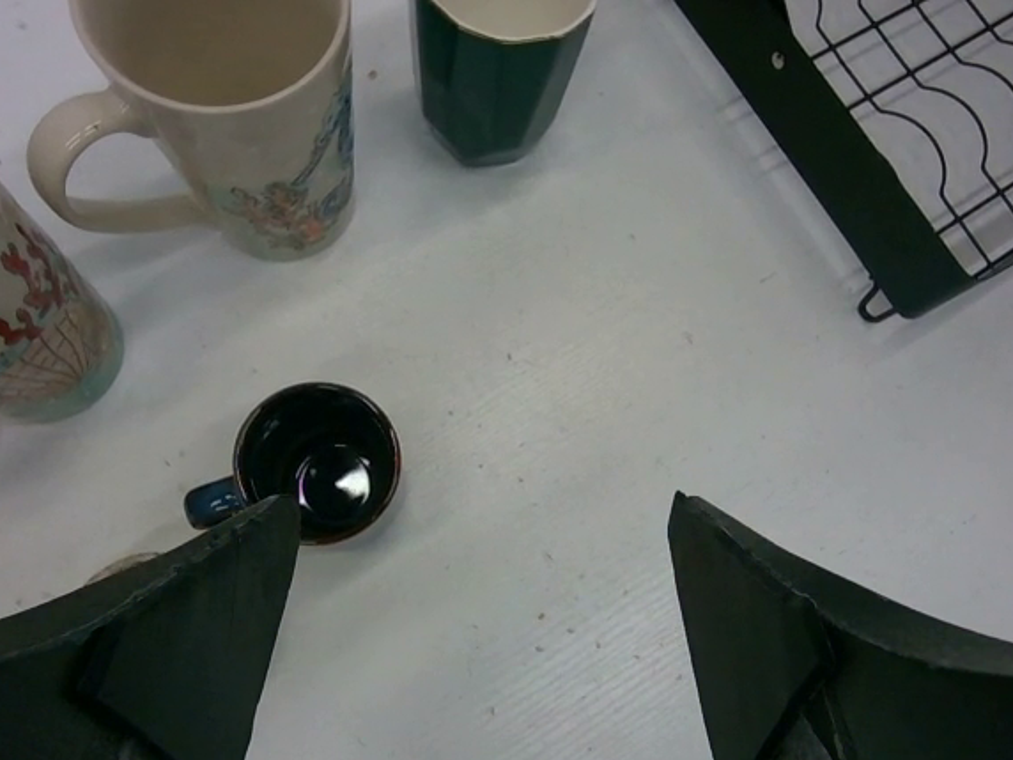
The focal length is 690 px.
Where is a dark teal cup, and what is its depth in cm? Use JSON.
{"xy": [503, 69], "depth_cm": 29.4}
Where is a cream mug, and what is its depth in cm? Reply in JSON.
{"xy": [231, 116], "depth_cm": 23.0}
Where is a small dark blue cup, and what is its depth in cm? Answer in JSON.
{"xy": [317, 465], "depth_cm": 33.3}
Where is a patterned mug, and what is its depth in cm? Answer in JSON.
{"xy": [9, 300], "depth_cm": 23.5}
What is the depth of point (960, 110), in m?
0.414
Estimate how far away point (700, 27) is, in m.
0.392
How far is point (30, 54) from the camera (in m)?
0.362
